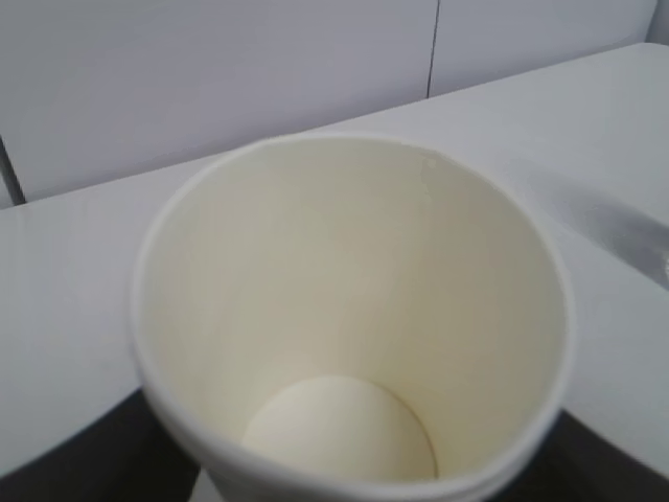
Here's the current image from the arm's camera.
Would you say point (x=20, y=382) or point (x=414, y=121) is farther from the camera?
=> point (x=414, y=121)
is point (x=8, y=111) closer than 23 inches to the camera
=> Yep
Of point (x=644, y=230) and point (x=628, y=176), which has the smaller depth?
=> point (x=644, y=230)
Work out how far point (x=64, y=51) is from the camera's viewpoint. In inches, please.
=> 13
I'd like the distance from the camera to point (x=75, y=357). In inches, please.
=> 10
